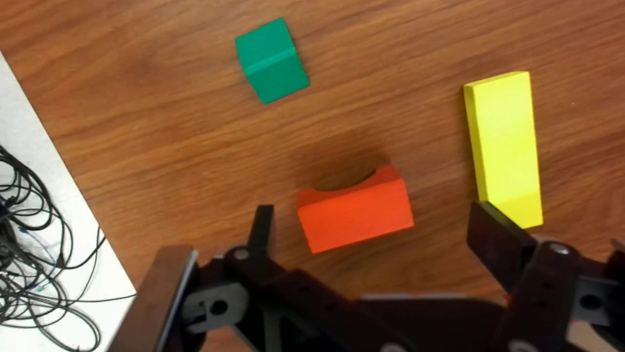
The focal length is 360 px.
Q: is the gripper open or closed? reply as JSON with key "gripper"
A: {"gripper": "open"}
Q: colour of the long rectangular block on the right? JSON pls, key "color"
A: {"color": "yellow"}
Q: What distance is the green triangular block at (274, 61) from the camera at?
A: roughly 18.6 centimeters
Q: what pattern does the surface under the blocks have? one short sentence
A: It has a brown wood-grain pattern.
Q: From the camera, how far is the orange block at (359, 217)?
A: roughly 20.0 centimeters
